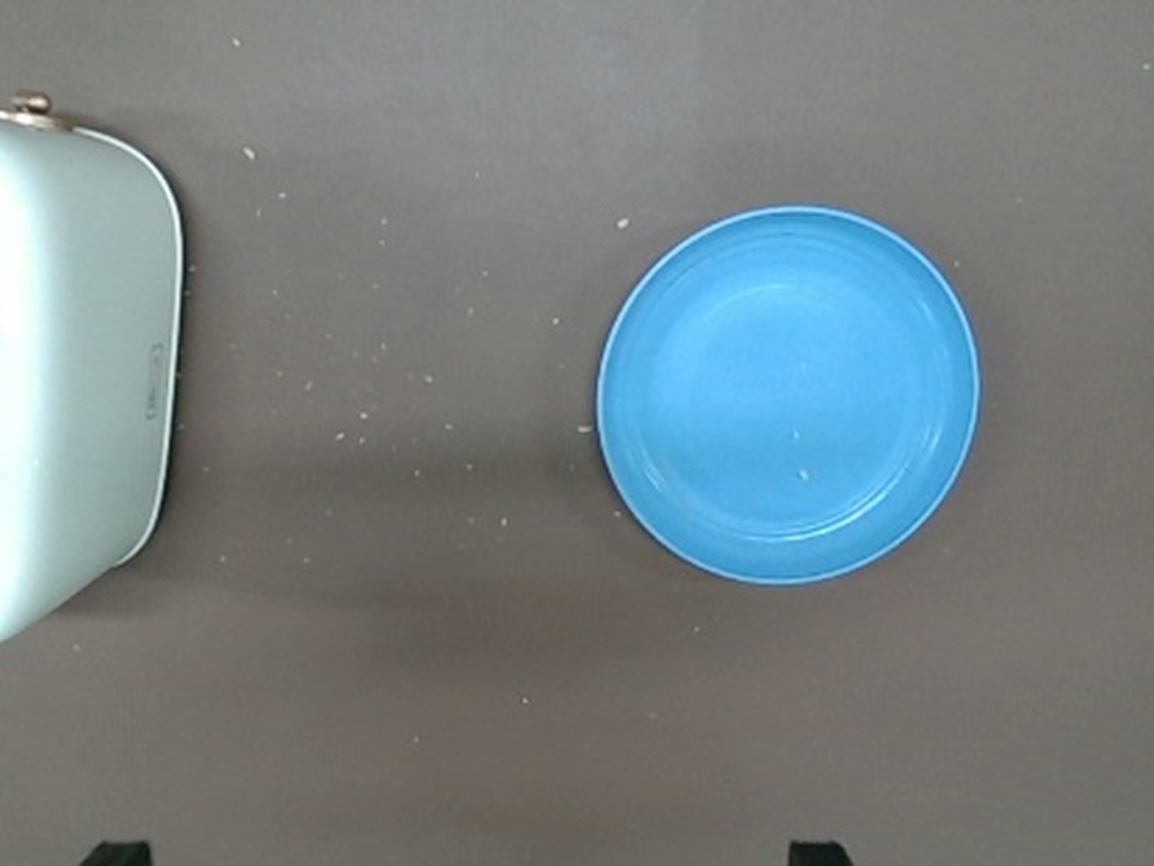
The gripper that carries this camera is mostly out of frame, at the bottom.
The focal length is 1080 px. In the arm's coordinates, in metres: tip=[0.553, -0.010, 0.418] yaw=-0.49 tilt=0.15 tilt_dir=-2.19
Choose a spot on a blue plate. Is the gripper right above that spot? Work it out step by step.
Blue plate: pixel (790, 361)
Spot straight below the gripper: (537, 383)
Error right in the image ≈ 0.134 m
Error up in the image ≈ 0.010 m
Image right, in the arm's axes = (cos(yaw), sin(yaw)) = (cos(-0.49), sin(-0.49)) = (0.882, -0.471)
Image up, in the arm's axes = (-sin(yaw), cos(yaw)) = (0.471, 0.882)
Move = error right × image right + error up × image up = 0.134 × (0.882, -0.471) + 0.010 × (0.471, 0.882) = (0.123, -0.054) m
Target = tip + move = (0.553, -0.010) + (0.123, -0.054) = (0.676, -0.064) m
Length of the move = √(0.123² + (-0.054)²) = 0.134 m
Lined up (within 0.02 m)? 0.134 ≥ 0.02, so no
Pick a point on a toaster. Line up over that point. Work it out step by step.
Toaster: pixel (20, 211)
Spot straight below the gripper: (537, 383)
Error right in the image ≈ -0.192 m
Error up in the image ≈ 0.098 m
Image right, in the arm's axes = (cos(yaw), sin(yaw)) = (cos(-0.49), sin(-0.49)) = (0.882, -0.471)
Image up, in the arm's axes = (-sin(yaw), cos(yaw)) = (0.471, 0.882)
Move = error right × image right + error up × image up = -0.192 × (0.882, -0.471) + 0.098 × (0.471, 0.882) = (-0.123, 0.177) m
Target = tip + move = (0.553, -0.010) + (-0.123, 0.177) = (0.430, 0.167) m
Length of the move = √((-0.123)² + 0.177²) = 0.216 m
Lined up to begin with (within 0.02 m)? 0.216 ≥ 0.02, so no
